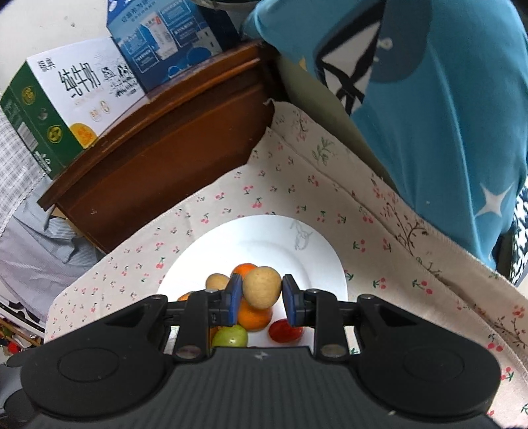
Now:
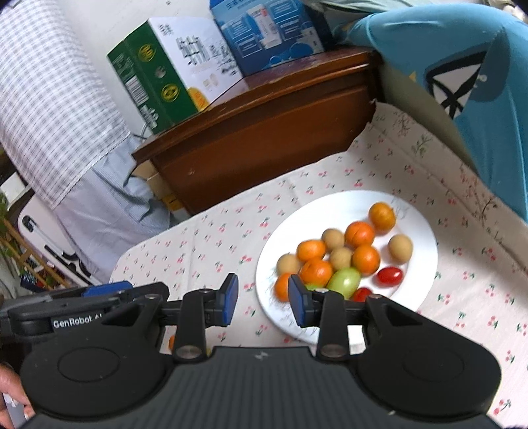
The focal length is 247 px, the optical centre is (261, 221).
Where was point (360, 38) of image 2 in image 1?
[252, 29]
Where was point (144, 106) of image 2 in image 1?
[36, 151]
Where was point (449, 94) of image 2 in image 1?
[344, 80]
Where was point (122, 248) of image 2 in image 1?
[57, 293]
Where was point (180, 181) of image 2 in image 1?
[87, 222]
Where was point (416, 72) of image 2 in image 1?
[305, 57]
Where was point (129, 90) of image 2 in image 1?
[21, 137]
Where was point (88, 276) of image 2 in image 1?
[38, 322]
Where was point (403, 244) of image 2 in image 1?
hidden
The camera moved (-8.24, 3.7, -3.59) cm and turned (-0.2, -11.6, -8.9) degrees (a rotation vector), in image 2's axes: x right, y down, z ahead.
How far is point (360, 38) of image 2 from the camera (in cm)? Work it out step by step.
Same point in image 1: (252, 29)
Lens distortion: too large to triangulate
Depth: about 31.7 cm
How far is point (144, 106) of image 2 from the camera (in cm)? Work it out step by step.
Same point in image 1: (36, 151)
Lens distortion: too large to triangulate
Depth: about 37.4 cm
